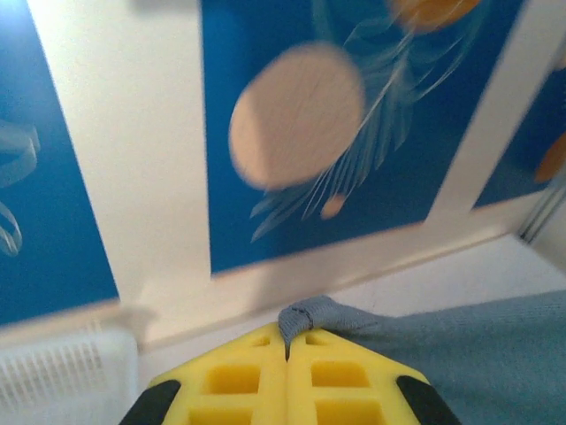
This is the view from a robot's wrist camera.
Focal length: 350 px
Operator: Can you tell how far the point at (250, 411) is from the camera? Tell me briefly.
Robot: It's roughly 5.9 cm from the lens.
Operator: In this picture, how far from the camera is the point at (131, 326)? Tell me briefly.
Robot: The camera is 50.1 cm from the point at (131, 326).
Operator: Report the depth difference of the point at (452, 39) with respect to the point at (156, 160). Tell me briefly.
Robot: It's 6.1 cm deeper.
